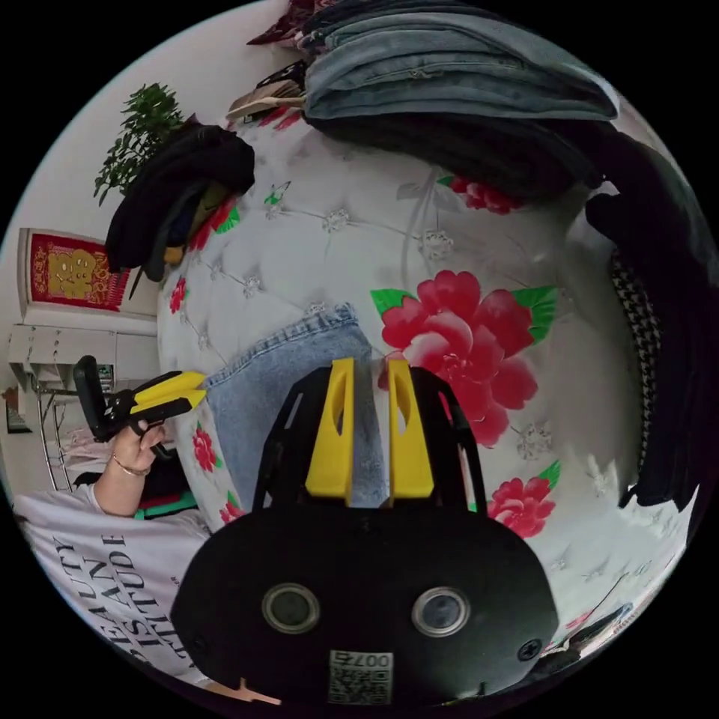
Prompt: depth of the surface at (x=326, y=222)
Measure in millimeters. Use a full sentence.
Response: The distance between the lens and the surface at (x=326, y=222) is 197 millimeters.

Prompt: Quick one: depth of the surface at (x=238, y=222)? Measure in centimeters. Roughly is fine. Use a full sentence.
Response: Relative to the camera, the surface at (x=238, y=222) sits at a depth of 27 centimeters.

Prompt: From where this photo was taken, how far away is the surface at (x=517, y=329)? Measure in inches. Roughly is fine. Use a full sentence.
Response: In this image, the depth of the surface at (x=517, y=329) is roughly 5 inches.

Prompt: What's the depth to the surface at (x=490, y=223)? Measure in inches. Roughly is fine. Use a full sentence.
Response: The distance between the lens and the surface at (x=490, y=223) is 5 inches.

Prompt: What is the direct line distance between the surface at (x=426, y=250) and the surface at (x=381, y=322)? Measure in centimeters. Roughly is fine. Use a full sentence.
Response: As the crow flies, the surface at (x=426, y=250) to the surface at (x=381, y=322) is 7 centimeters.

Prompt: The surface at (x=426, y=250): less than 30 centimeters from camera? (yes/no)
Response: yes

